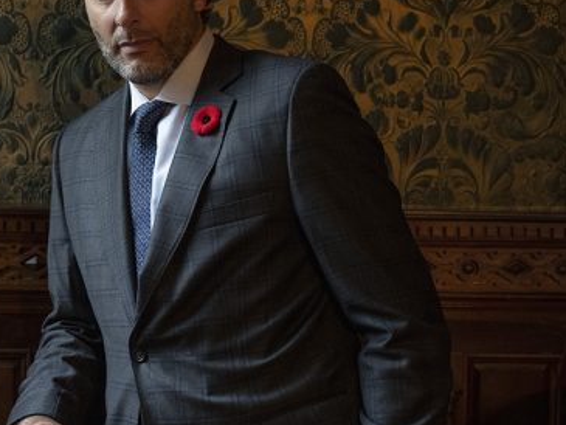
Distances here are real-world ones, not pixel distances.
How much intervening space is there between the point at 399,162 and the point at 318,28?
0.32 meters

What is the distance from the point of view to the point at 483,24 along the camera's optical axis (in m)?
2.08

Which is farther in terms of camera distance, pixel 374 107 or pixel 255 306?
pixel 374 107

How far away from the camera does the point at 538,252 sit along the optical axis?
2.11 m

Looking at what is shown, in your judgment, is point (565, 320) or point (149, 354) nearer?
point (149, 354)

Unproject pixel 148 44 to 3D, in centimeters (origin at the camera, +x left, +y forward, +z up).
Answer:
(21, 152, 26)

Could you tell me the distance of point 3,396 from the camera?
2057 millimetres

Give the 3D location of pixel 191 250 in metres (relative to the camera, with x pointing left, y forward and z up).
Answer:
(0.13, 1.45, -0.06)

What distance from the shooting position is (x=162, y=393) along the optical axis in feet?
4.76

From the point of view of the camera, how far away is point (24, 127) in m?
2.03

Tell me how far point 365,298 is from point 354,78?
76cm

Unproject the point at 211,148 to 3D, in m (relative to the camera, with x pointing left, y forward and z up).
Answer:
(0.11, 1.47, 0.10)

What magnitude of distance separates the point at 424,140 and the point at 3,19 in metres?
0.91

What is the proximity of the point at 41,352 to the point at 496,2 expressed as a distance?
116 cm

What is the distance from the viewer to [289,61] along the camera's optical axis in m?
1.52

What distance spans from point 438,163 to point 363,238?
2.33 ft

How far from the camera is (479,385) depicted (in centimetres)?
215

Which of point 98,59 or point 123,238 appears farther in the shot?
point 98,59

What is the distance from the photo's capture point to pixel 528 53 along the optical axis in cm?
209

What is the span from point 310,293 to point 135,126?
0.40 metres

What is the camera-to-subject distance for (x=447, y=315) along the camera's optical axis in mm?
2113
